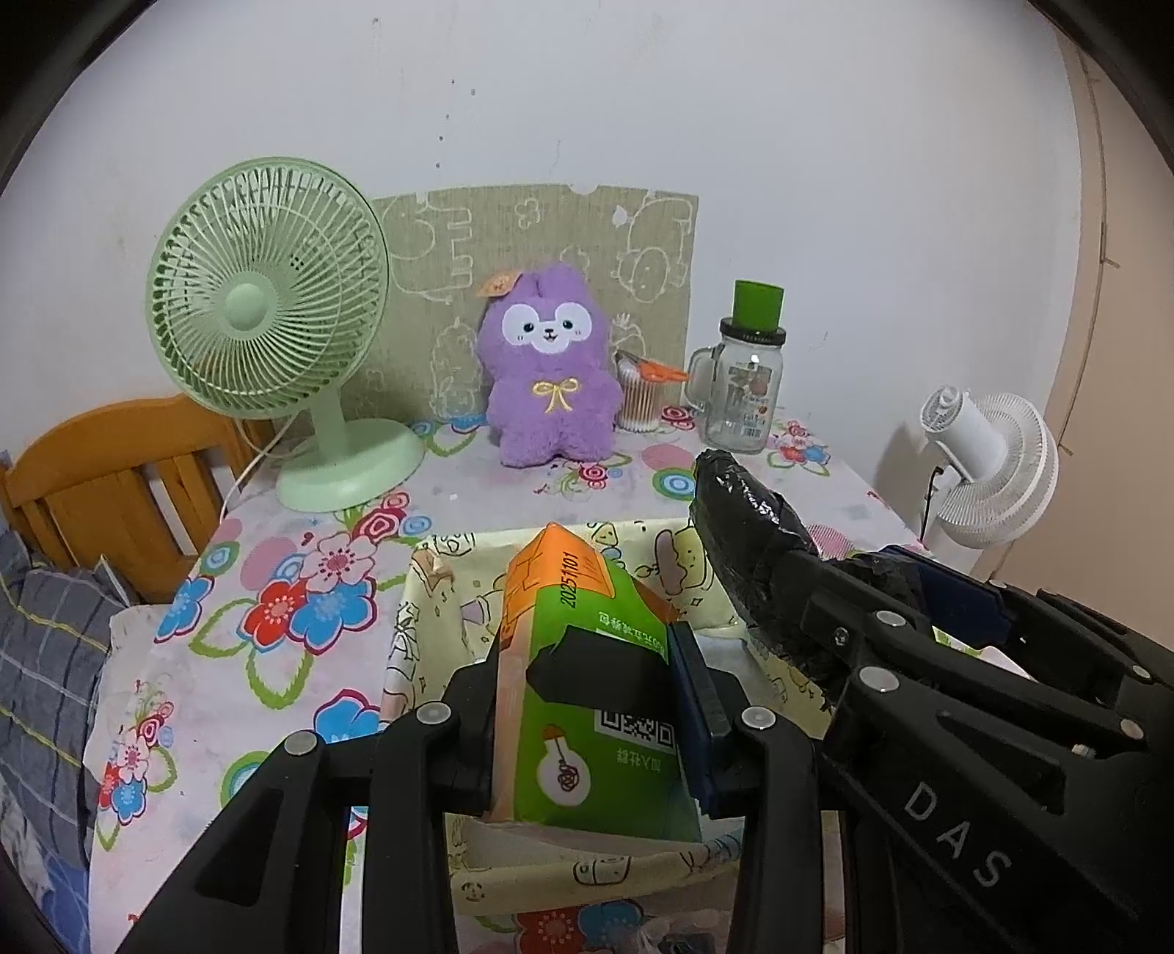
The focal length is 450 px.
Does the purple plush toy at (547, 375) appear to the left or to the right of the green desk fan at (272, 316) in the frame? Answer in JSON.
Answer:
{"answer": "right"}
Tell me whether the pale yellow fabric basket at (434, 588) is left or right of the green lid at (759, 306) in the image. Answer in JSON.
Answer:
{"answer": "left"}
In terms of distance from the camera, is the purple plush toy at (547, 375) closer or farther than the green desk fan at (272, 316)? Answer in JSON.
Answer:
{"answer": "farther"}
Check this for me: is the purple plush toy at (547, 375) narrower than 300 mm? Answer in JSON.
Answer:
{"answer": true}
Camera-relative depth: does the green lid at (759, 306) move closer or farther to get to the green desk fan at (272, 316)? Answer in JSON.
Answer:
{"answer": "closer"}
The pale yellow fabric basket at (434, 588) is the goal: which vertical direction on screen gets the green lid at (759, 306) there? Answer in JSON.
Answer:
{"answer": "down"}
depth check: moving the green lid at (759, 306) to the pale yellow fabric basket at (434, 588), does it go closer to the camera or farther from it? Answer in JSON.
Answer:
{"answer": "closer"}
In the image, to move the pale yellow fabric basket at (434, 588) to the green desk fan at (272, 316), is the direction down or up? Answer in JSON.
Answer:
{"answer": "up"}
